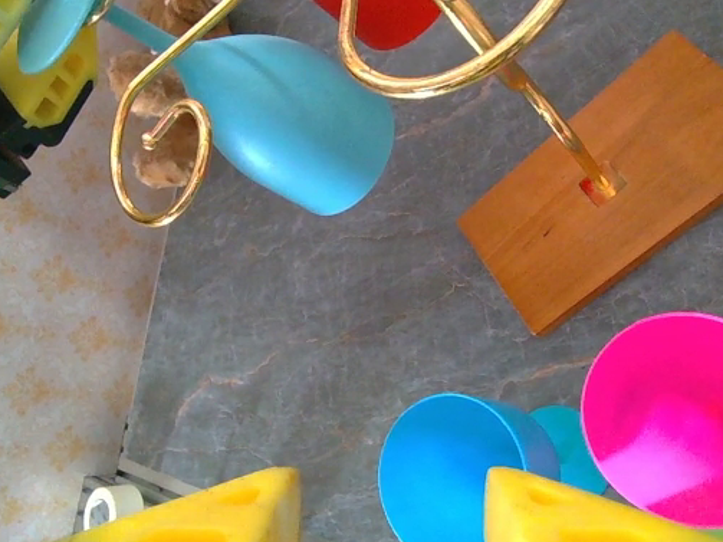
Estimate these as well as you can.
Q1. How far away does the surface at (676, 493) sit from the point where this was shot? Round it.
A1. 25 cm

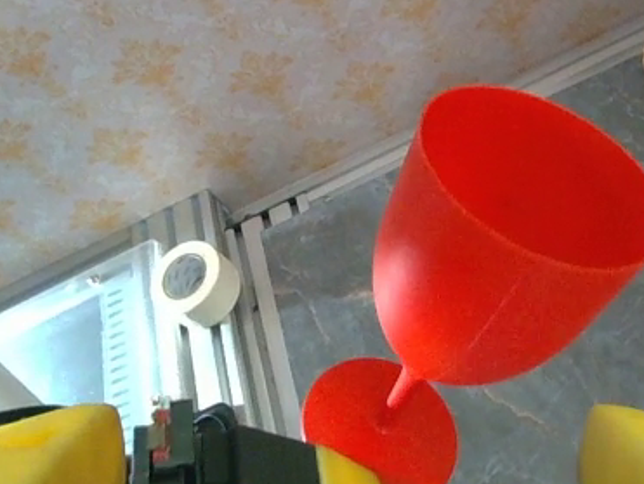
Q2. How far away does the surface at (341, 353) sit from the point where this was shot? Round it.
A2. 53 cm

